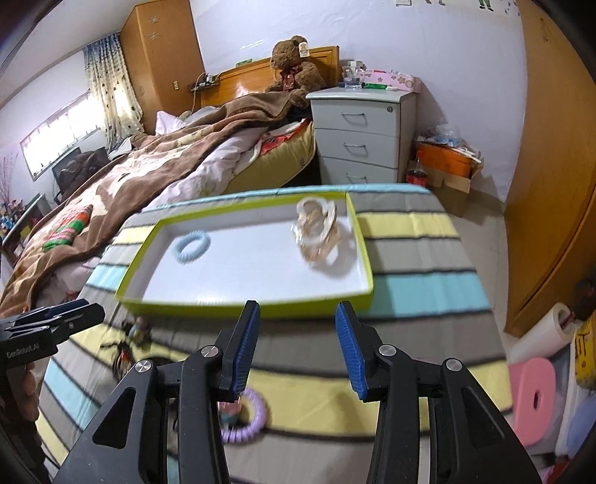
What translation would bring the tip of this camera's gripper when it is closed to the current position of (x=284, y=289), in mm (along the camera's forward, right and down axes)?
(92, -13, 2)

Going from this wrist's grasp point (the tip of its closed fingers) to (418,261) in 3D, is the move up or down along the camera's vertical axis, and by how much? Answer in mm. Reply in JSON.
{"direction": "up", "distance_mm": 25}

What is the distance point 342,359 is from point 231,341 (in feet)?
0.38

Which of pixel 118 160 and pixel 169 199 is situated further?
pixel 118 160

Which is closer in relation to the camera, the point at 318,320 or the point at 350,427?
the point at 350,427

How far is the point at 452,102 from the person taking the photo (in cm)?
78.5

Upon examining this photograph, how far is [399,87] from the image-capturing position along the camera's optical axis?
0.79m

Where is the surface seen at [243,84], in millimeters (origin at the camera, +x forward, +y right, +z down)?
(1409, -417, -1292)

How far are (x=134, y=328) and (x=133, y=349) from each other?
31mm

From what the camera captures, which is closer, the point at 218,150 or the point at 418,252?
the point at 418,252

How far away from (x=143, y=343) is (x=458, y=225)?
48.42 inches

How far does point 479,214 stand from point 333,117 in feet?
3.07

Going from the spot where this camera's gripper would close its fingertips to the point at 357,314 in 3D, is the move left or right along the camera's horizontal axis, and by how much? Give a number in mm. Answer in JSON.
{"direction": "right", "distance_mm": 53}

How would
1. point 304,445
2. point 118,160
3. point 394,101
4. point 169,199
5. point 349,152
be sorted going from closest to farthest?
point 304,445, point 169,199, point 394,101, point 349,152, point 118,160

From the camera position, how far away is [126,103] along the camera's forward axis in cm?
161.2

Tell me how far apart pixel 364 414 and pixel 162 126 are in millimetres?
2208

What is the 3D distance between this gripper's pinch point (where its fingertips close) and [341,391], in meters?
0.08

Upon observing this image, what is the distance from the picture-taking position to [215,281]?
242 mm

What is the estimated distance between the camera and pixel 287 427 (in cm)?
13.1

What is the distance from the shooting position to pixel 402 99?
65.9cm

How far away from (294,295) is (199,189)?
0.54 m

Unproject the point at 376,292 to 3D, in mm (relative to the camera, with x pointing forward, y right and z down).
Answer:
(205, 76, 40)

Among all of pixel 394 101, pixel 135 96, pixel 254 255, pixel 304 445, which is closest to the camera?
pixel 304 445

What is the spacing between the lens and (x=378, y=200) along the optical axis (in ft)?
1.01

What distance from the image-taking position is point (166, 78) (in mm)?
1379

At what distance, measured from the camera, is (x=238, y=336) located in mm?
85

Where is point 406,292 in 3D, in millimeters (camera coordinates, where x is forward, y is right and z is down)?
(197, 104, 40)
